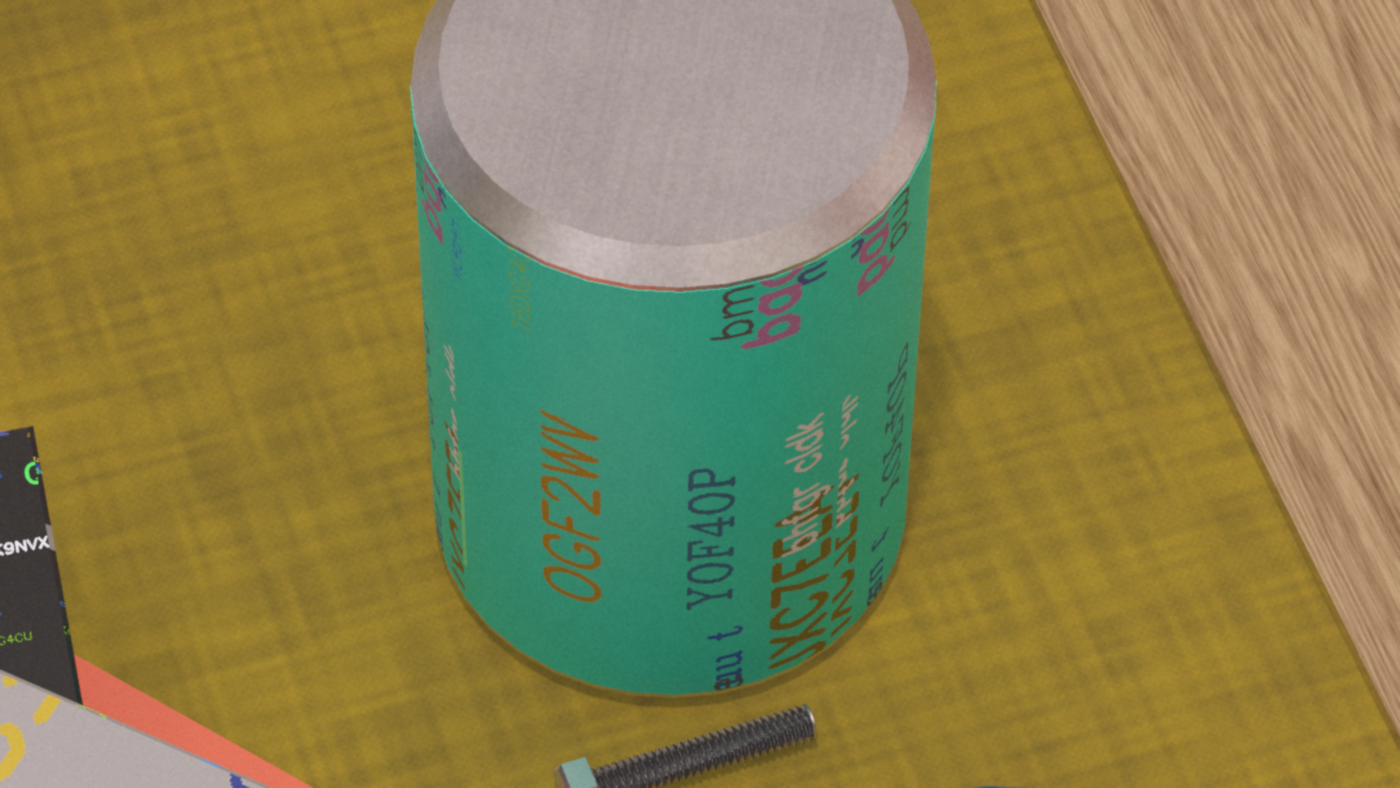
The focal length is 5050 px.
Point <941, 512> is how far from the can located at <671, 323>, in centimeters? Leave out the unit.
=> 11.4
Point <842, 407> is how far from the bolt located at <694, 753>, in centimeters? Leave out the unit.
=> 6.6
Point <836, 70> is how far from point <1260, 425>, in centimeters? Leave out the unit.
=> 89.3
Point <726, 532> is how far from point <880, 583>, in centimeters? Leave out the unit.
=> 5.0
Tell me the distance from the camera to the can located at <671, 323>. Answer in centimeters. Leave out the unit.
=> 69.6
